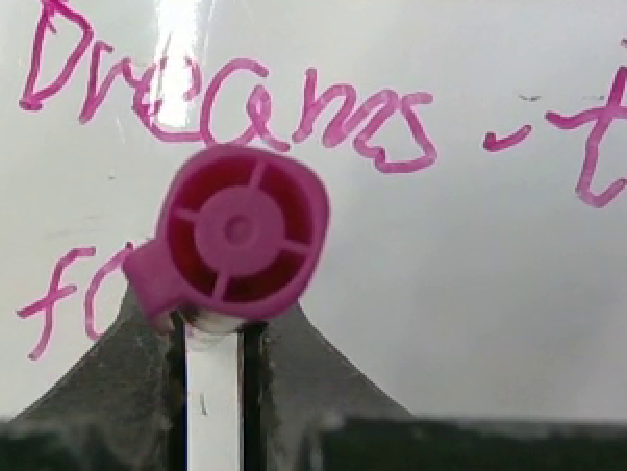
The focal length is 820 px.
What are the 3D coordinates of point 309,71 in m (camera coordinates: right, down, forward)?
(-0.001, -0.038, 0.188)

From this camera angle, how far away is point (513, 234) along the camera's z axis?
7.39 inches

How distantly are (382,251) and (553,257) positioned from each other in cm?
3.8

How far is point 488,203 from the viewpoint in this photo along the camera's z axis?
0.613ft

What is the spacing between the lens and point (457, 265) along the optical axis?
0.193 meters

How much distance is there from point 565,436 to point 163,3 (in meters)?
0.170

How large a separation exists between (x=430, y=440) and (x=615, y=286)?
15.7cm

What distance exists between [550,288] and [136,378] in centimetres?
12.1

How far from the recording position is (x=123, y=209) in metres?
0.212

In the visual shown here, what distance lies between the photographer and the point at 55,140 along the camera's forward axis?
0.691 feet

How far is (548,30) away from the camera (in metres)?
0.172

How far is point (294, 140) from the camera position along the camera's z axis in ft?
0.634

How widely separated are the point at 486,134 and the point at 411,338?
5.3 centimetres

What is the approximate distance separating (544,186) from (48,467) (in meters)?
0.158

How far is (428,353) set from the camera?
202 mm

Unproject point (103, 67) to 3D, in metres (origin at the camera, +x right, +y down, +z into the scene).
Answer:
(-0.053, -0.042, 0.200)

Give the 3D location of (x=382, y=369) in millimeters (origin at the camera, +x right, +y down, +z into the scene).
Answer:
(17, 33, 207)

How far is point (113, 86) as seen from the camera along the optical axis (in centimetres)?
20.1
